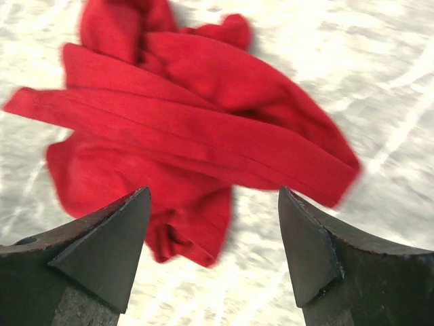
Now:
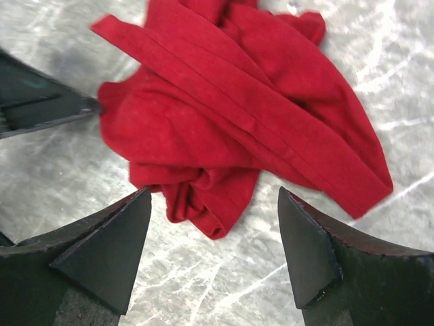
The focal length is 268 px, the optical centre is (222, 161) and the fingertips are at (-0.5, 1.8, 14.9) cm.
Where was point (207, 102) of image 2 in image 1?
[152, 146]
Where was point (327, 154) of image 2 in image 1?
[288, 154]
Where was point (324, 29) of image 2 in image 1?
[249, 28]
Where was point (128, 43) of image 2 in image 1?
[49, 113]
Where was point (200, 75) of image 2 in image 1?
[135, 122]
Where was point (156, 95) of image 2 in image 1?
[100, 152]
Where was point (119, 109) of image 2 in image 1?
[70, 174]
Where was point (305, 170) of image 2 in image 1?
[272, 175]
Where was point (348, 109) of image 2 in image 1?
[295, 102]
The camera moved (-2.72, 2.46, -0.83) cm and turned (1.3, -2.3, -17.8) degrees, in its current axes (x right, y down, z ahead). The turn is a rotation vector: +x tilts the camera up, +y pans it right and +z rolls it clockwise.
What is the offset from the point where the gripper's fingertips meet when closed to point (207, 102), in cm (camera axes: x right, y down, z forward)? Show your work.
Match in image 1: (152, 146)
Lens distortion: small
Corrected for the turn = (152, 146) rotated by (-1.3, 2.3, 17.8) degrees = (170, 133)
Disparity in x = 170 − 207 = -37 px
Pixels from centre = 170 − 222 = -52 px
Depth = (focal length × move right − pixels from centre × move ahead) ÷ disparity = (268 × (-2.72) − (-52) × (-0.83)) ÷ (-37) = (-728.96 − 43.16) ÷ (-37) = -772.12 ÷ (-37) = 20.9 cm
Right of the camera = (x − centre x) × depth ÷ focal length = (207 − 222) × 20.9 ÷ 268 = -1.2 cm
Down from the camera = (y − centre y) × depth ÷ focal length = (102 − 161) × 20.9 ÷ 268 = -4.6 cm
From the fingertips = (right, down, depth) − fingertips = (-1.2, -4.6, 20.9) − (-0.5, 1.8, 14.9) = (-0.7, -6.4, 6.0) cm
Between the fingers? no
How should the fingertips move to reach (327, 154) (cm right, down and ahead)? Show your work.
Match in image 1: (288, 154)
Lens distortion: small
Corrected for the turn = (288, 154) rotated by (-1.3, 2.3, 17.8) degrees = (297, 182)
Disparity in x = 297 − 327 = -30 px
Pixels from centre = 297 − 222 = 75 px
Depth = (focal length × move right − pixels from centre × move ahead) ÷ disparity = (268 × (-2.72) − 75 × (-0.83)) ÷ (-30) = (-728.96 − (-62.25)) ÷ (-30) = -666.71 ÷ (-30) = 22.2 cm
Right of the camera = (x − centre x) × depth ÷ focal length = (327 − 222) × 22.2 ÷ 268 = 8.7 cm
Down from the camera = (y − centre y) × depth ÷ focal length = (154 − 161) × 22.2 ÷ 268 = -0.6 cm
From the fingertips = (right, down, depth) − fingertips = (8.7, -0.6, 22.2) − (-0.5, 1.8, 14.9) = (9.2, -2.4, 7.3) cm
Between the fingers? no
